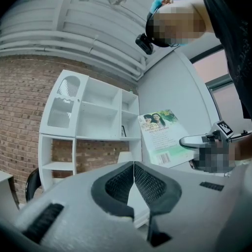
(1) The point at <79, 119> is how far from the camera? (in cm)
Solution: 79.3 cm.
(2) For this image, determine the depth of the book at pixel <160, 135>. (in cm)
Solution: 21.2 cm.
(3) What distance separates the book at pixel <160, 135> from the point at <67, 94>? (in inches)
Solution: 31.2 in.
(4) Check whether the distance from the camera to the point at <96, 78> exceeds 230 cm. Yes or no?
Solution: No.
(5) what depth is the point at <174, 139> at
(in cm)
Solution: 19.5 cm.
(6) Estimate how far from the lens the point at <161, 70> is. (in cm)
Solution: 111.8 cm.
